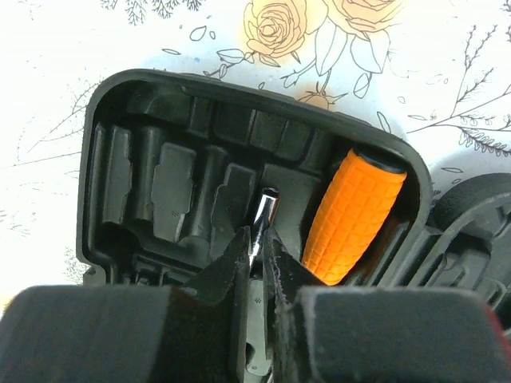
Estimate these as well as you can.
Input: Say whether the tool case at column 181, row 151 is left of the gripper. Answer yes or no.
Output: yes
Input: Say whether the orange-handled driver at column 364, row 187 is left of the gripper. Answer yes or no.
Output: no
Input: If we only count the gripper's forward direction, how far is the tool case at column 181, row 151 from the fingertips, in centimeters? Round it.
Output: approximately 2 centimeters
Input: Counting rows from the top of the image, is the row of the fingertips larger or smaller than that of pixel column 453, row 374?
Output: smaller
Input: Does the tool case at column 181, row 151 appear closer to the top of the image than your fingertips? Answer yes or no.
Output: yes
